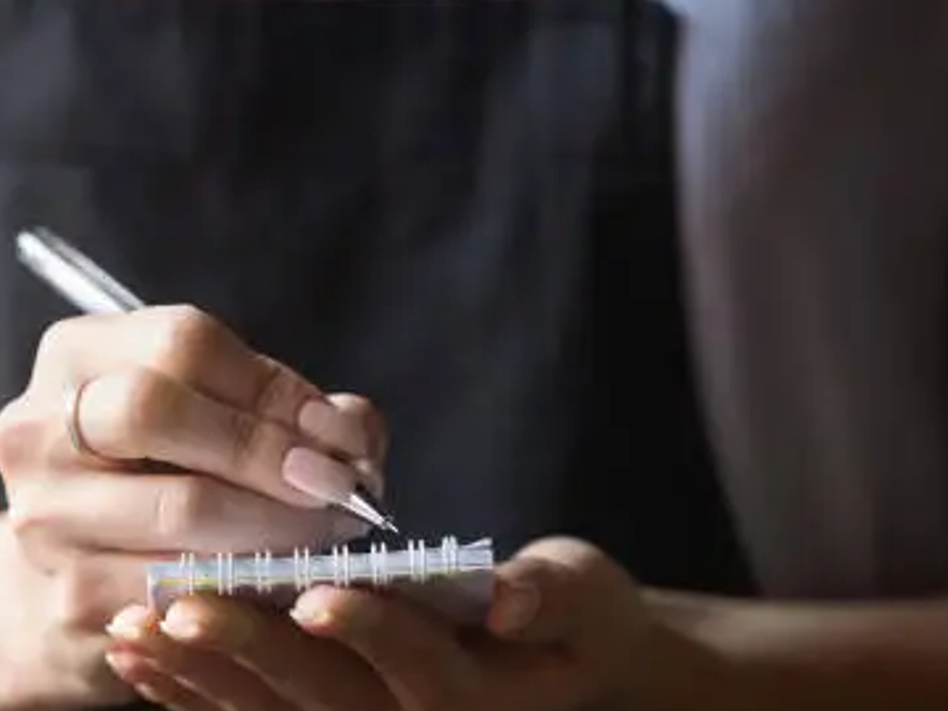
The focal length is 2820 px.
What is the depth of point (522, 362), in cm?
78.8
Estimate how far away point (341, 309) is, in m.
0.778
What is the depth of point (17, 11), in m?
0.790
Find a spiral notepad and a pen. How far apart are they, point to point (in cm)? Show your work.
Spiral notepad: at (341, 567), depth ≈ 68.6 cm
Pen: at (125, 301), depth ≈ 76.1 cm
Offset in the image plane ≈ 9.0 cm
Depth offset = 76.1 - 68.6 = 7.5 cm
Total distance = √(offset in the image plane² + depth offset²) = √(9.0² + 7.5²) = 11.7 cm
